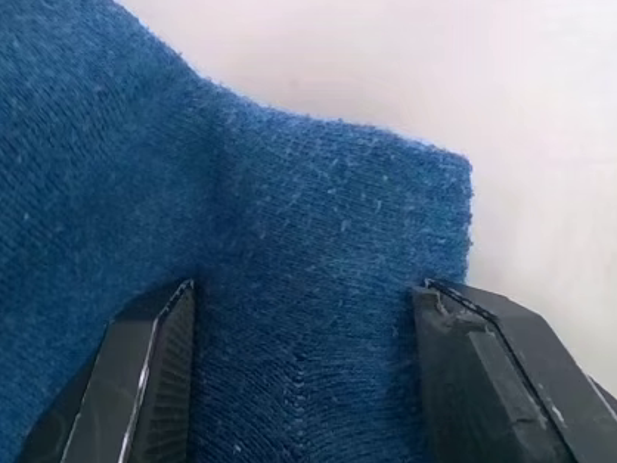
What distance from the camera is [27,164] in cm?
8.3

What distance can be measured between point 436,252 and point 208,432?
47 mm

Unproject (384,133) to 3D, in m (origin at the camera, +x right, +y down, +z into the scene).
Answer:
(0.013, -0.017, 0.101)

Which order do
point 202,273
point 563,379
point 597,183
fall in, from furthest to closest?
1. point 597,183
2. point 202,273
3. point 563,379

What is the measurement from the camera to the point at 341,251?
0.307 ft

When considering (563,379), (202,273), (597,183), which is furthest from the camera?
(597,183)

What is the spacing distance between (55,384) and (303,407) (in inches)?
1.47

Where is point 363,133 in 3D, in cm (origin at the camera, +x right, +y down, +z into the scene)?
(0.9, -1.6, 10.0)

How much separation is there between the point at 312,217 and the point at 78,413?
4.7 centimetres

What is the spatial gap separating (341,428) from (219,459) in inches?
0.75

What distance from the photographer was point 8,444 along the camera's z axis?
0.254 ft

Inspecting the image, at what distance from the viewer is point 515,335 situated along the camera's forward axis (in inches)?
2.97

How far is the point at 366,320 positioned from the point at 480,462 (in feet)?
0.094

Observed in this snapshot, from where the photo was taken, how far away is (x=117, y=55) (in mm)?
96

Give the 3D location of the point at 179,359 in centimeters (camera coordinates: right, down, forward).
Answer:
(-1.8, 1.8, 7.8)

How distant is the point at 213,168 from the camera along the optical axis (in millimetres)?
100

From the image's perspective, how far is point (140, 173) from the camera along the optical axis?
97mm

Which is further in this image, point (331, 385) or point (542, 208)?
point (542, 208)

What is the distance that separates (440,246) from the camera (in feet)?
0.326

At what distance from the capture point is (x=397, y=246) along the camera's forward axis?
96 mm

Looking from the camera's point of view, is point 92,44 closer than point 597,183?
Yes

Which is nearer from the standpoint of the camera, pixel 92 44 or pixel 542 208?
pixel 92 44

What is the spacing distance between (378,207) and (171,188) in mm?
35
